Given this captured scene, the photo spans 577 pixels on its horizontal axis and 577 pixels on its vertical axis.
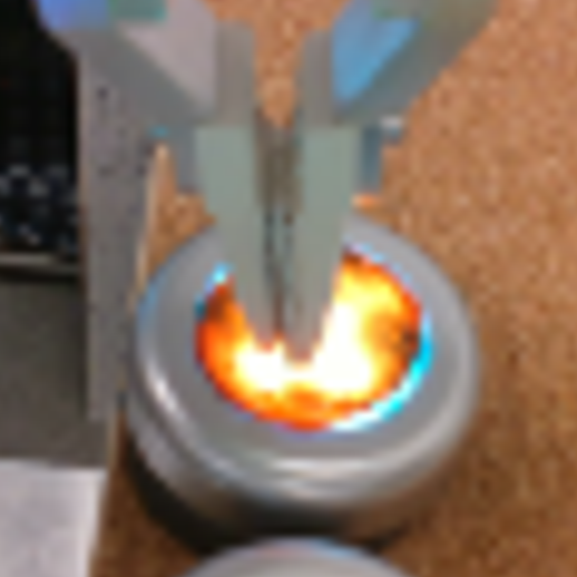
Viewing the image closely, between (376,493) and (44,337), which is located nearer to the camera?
(376,493)

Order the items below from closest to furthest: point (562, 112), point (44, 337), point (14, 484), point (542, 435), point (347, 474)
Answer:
point (347, 474) < point (542, 435) < point (562, 112) < point (14, 484) < point (44, 337)

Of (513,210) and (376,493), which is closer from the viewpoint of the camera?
(376,493)

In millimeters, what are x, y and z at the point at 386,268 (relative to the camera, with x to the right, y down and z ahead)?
(19, -4, 196)

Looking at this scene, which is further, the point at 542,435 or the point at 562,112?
the point at 562,112

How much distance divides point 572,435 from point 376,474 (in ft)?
0.237

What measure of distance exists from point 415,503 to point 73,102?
1880 mm

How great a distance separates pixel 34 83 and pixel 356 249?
1.864m

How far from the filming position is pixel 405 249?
0.204 m

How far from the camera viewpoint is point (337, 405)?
0.179 meters

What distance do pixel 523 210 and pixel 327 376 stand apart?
0.111m

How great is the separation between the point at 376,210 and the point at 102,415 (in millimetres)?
1487

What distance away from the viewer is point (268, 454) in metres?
0.174

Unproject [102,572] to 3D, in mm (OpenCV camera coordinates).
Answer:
(-35, 54, 198)

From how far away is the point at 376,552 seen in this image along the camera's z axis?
20.6 centimetres

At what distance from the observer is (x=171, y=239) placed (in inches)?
9.79

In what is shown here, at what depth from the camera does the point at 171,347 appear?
0.183 metres

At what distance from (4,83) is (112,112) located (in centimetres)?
87.5

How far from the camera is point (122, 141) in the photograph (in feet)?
4.016

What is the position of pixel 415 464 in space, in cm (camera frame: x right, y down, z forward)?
(2.2, 3.1, 18.0)

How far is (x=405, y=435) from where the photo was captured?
0.180 metres

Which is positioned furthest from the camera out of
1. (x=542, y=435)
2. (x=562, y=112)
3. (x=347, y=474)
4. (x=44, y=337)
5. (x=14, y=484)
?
(x=44, y=337)

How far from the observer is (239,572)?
0.521ft
